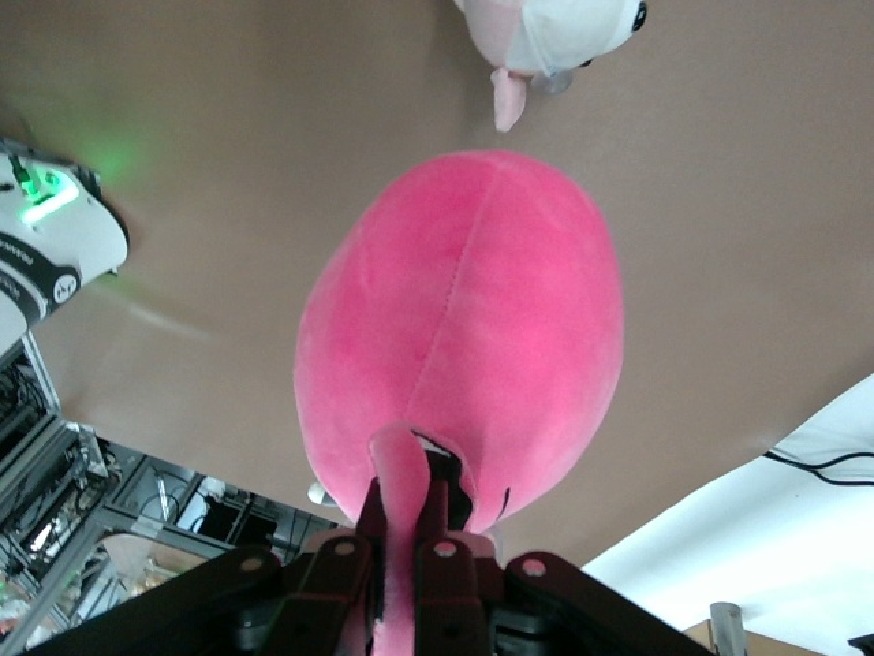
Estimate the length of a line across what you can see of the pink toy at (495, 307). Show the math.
Real size: about 16.1 cm
Edges: (332, 495), (590, 200)
Apparent size = sqrt((590 - 332)^2 + (495 - 200)^2) = 392 px
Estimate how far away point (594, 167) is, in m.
0.52
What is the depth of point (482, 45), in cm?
34.9
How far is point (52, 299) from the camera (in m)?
0.61
